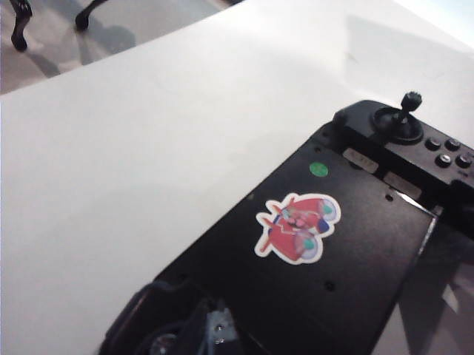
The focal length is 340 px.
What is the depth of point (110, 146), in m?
0.195
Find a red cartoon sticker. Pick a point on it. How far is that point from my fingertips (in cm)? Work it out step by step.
Where the fingertips would meet: pixel (210, 313), depth ~ 9.5 cm
Red cartoon sticker: pixel (301, 220), depth ~ 16.3 cm
Forward = object depth - fingertip depth = 16.3 - 9.5 = 6.8 cm
Right of the fingertips ~ 3.8 cm
Down from the fingertips ~ -1.8 cm
Distance = sqrt(forward**2 + right**2 + down**2) = sqrt(6.8**2 + 3.8**2 + (-1.8)**2) = 8.0 cm
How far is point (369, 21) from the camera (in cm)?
36.0
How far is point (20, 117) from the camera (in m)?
0.192
